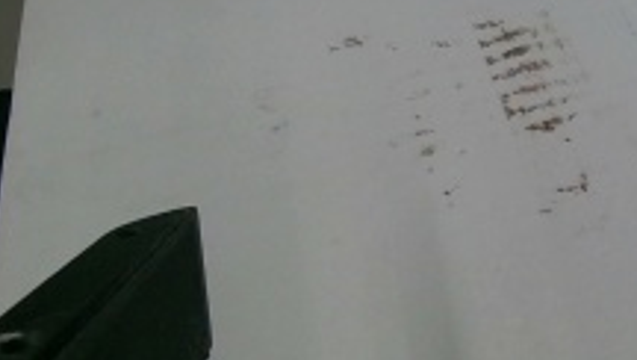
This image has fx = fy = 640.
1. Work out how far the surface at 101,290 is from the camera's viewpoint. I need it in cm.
Roughly 7.7 cm.
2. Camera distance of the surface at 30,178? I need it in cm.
Roughly 30.5 cm.
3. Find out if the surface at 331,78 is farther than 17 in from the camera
No.
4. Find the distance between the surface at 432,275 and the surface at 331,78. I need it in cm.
Roughly 11.3 cm.
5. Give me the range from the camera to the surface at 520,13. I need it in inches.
Roughly 12.4 in.
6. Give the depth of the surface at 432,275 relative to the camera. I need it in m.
Roughly 0.248 m.
